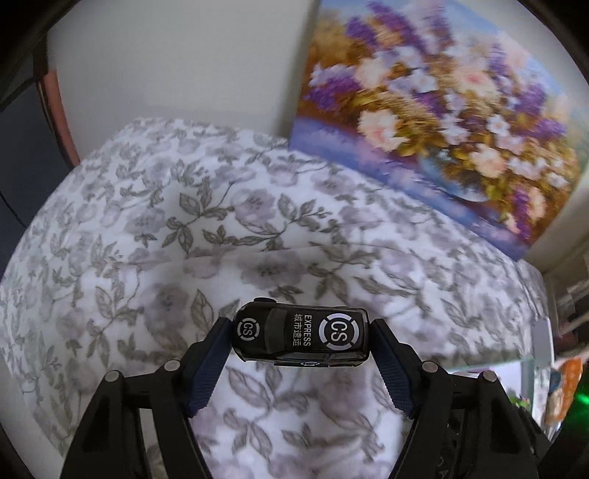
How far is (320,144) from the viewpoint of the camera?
36.8 cm

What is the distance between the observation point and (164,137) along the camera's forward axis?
380 mm

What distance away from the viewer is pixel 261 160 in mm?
364

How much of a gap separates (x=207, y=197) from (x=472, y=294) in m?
0.446

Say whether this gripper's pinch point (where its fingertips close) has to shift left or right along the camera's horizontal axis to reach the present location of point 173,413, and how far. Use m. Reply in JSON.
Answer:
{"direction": "left", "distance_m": 0.036}

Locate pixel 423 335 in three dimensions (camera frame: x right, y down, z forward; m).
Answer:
(0.159, 0.097, 0.245)

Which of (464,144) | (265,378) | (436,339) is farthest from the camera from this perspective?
(464,144)

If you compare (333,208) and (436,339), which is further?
(333,208)

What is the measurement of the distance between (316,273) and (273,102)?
14.28 inches

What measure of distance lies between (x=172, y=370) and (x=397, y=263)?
0.284m

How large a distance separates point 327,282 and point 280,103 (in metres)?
0.369

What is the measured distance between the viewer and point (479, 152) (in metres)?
0.258

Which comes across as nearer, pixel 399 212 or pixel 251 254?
pixel 251 254

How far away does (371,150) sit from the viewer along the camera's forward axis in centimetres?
34.4

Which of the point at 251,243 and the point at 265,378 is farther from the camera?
the point at 251,243

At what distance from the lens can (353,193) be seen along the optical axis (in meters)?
0.351

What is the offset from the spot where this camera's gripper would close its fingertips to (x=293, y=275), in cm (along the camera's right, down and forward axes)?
(-0.5, -1.6, 13.5)

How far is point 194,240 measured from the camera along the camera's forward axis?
0.270 meters

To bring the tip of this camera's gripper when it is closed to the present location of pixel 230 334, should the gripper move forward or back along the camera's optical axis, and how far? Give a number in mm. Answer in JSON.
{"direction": "back", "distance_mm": 28}

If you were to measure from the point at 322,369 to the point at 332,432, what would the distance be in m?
0.073

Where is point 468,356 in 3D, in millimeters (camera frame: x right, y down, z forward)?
(244, 140, 234)

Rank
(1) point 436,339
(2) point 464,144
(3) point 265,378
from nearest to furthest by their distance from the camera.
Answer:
(3) point 265,378
(1) point 436,339
(2) point 464,144

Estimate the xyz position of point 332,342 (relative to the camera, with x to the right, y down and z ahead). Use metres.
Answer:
(0.015, 0.037, 0.094)

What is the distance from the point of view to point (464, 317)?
265mm

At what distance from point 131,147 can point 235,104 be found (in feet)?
0.830

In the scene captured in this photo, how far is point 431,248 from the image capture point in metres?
0.318

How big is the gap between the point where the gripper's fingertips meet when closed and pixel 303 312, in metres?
0.031
